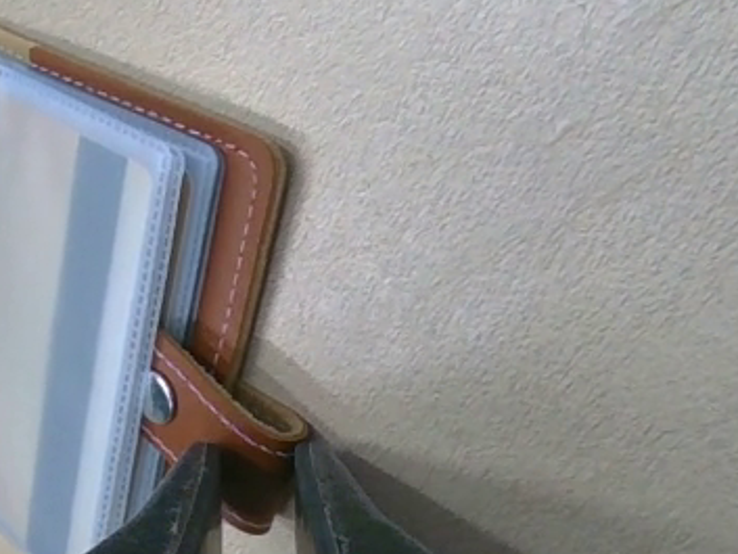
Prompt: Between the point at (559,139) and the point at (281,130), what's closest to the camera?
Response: point at (559,139)

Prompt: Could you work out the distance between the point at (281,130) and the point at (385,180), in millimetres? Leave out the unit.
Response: 20

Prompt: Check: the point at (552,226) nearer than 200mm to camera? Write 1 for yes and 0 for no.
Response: 1

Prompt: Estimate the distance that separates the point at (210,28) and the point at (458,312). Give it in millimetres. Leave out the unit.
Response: 61

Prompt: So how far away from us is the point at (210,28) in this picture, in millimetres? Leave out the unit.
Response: 147

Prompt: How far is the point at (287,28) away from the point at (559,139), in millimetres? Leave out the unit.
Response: 45

